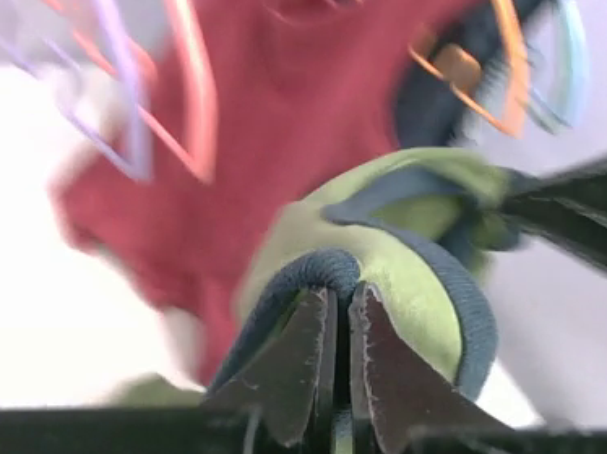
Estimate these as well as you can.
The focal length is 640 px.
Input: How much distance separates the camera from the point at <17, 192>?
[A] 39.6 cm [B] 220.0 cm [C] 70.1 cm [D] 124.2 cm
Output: [C]
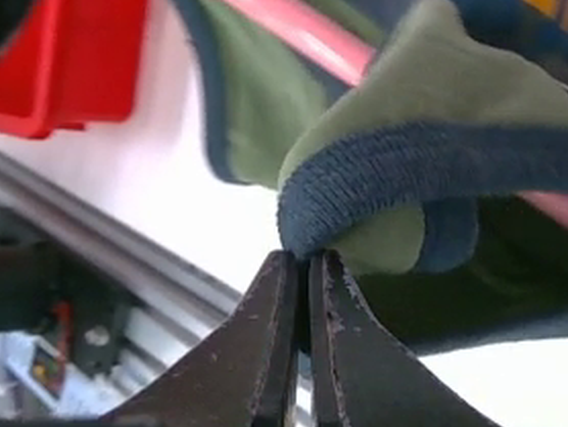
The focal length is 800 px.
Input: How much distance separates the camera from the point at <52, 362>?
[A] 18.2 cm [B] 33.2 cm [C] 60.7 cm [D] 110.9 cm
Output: [C]
